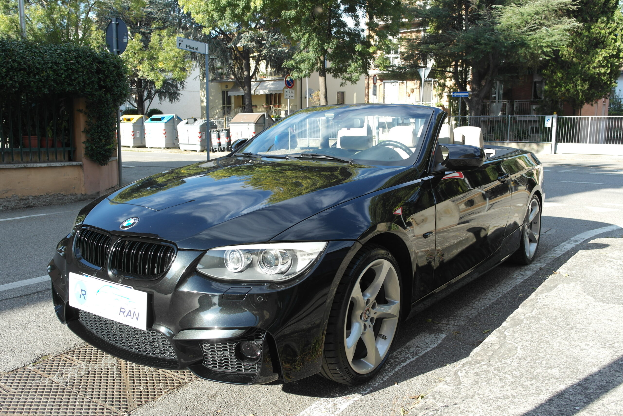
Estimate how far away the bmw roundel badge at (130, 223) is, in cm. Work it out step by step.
Edges: (120, 228), (138, 218)
Actual size ≈ 8.8 cm
Size in pixels = √((138 - 120)² + (228 - 218)²) = 21 px
Focal length ≈ 520 px
Distance from the camera = focal length · actual size / size in pixels = 520 · 8.8 / 21 = 217.9 cm
